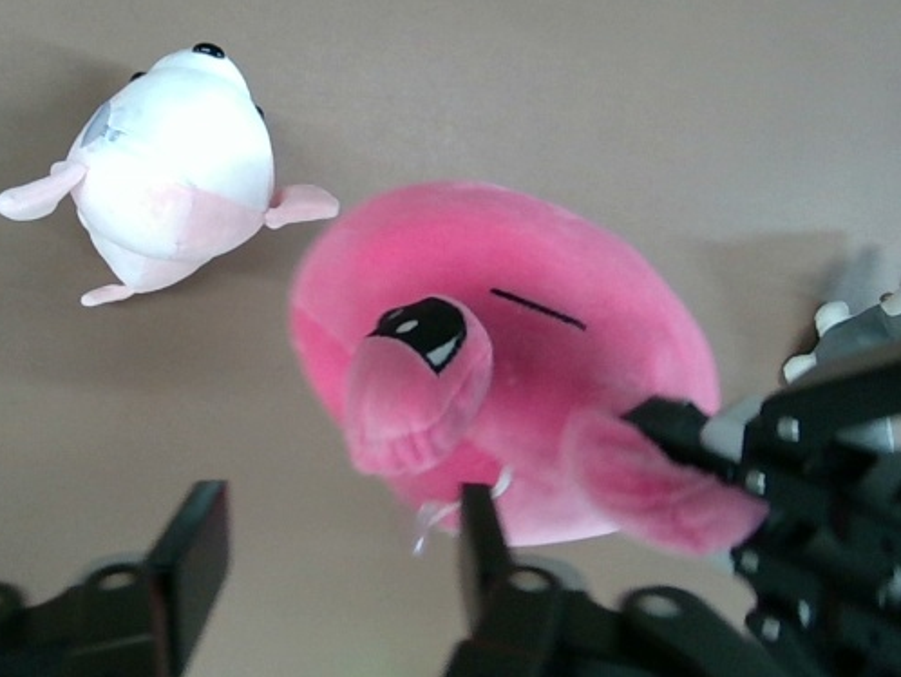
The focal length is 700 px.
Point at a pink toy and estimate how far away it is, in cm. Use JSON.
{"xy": [478, 333], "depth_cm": 25.8}
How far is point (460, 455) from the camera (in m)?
0.27
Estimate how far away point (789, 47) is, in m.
0.68
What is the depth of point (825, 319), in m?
0.77
